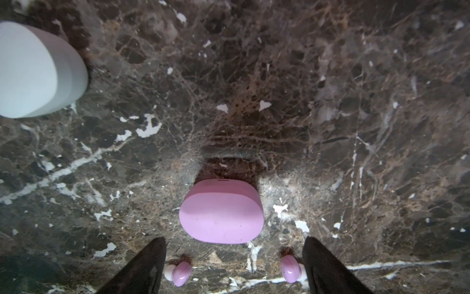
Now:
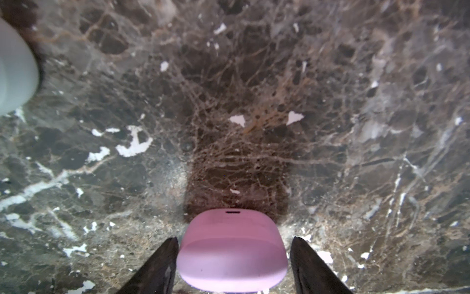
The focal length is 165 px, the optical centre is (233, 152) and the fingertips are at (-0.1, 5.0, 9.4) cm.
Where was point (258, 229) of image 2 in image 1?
[240, 189]
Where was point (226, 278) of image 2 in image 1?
[215, 227]
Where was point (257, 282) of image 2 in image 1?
[240, 232]
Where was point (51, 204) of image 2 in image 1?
[88, 175]
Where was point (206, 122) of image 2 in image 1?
[199, 110]
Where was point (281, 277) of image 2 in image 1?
[259, 230]
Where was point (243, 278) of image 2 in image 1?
[229, 228]
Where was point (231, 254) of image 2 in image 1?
[218, 208]
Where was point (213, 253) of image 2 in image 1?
[205, 205]
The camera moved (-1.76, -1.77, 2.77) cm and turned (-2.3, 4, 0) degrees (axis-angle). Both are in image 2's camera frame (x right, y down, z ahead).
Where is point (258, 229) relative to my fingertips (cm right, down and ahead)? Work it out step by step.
Match in image 1: (240, 189)
Lens distortion: small
With the camera's turn undone = (240, 189) rotated by (2.3, -4, 0) degrees = (228, 182)
Shift in y = 182 − 229 = -47 px
Pixels from centre = 182 − 152 = 30 px
Depth = (focal length × move down − pixels from centre × move ahead) / shift = (165 × (-1.77) − 30 × 2.77) / (-47) = (-292.05 − 83.1) / (-47) = -375.15 / (-47) = 8.0 cm
Right of the camera ≈ 1.2 cm
Down from the camera ≈ 3.5 cm
From the fingertips = (right, down, depth) − fingertips = (1.2, 3.5, 8.0) − (-0.1, 5.0, 9.4) = (1.3, -1.5, -1.4) cm
If I closed now, would that point be between the fingertips? no
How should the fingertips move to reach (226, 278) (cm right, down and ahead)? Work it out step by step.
Match in image 1: (215, 227)
Lens distortion: small
With the camera's turn undone = (215, 227) rotated by (2.3, -4, 0) degrees = (204, 220)
Shift in y = 220 − 278 = -58 px
Pixels from centre = 220 − 152 = 68 px
Depth = (focal length × move down − pixels from centre × move ahead) / shift = (165 × (-1.77) − 68 × 2.77) / (-58) = (-292.05 − 188.36) / (-58) = -480.41 / (-58) = 8.3 cm
Right of the camera ≈ -0.4 cm
Down from the camera ≈ 5.9 cm
From the fingertips = (right, down, depth) − fingertips = (-0.4, 5.9, 8.3) − (-0.1, 5.0, 9.4) = (-0.3, 0.9, -1.1) cm
If I closed now, would that point be between the fingertips? yes
